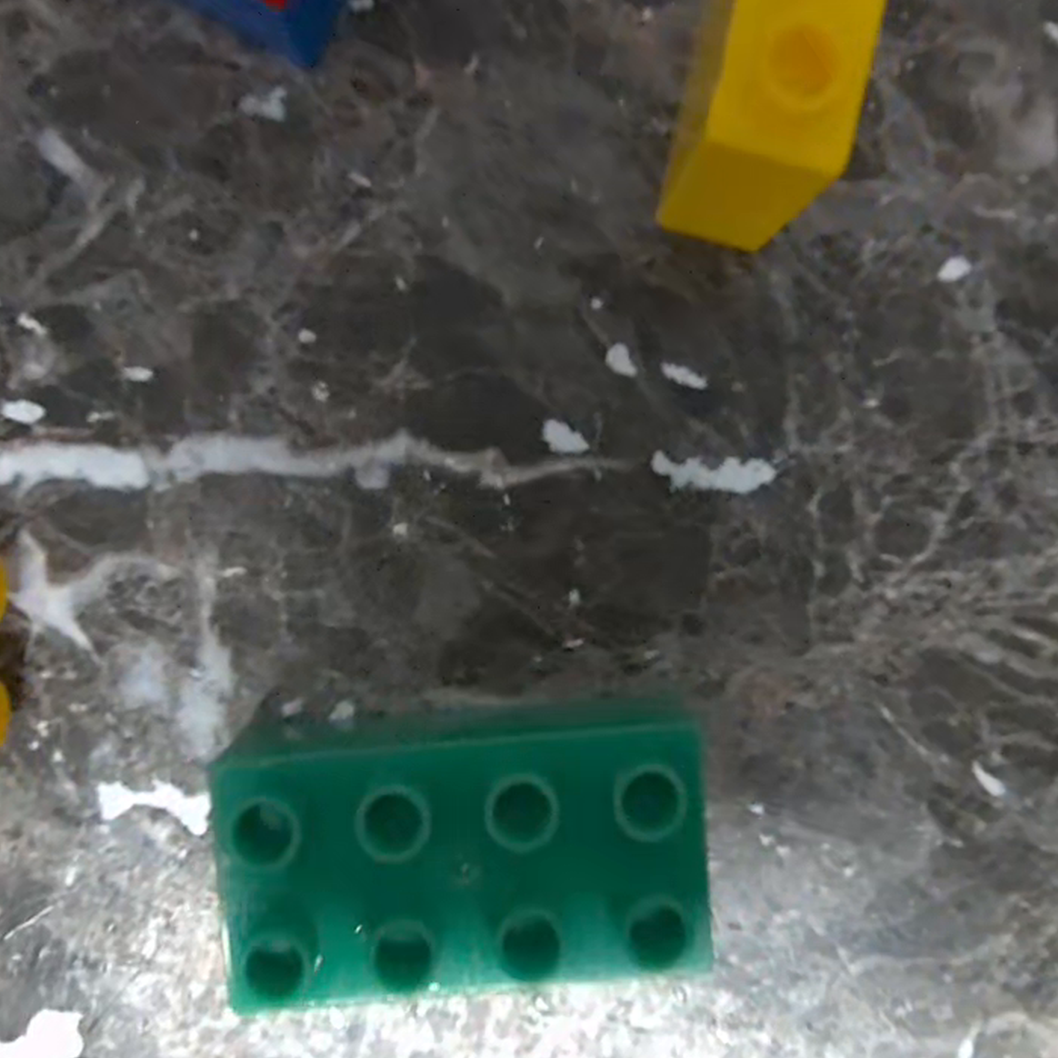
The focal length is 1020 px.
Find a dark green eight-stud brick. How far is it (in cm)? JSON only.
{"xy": [464, 850], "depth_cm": 12.7}
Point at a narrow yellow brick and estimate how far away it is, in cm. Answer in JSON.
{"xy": [789, 37], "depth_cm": 10.6}
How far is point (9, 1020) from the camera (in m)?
0.15
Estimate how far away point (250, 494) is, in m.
0.15
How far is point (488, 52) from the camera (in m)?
0.14
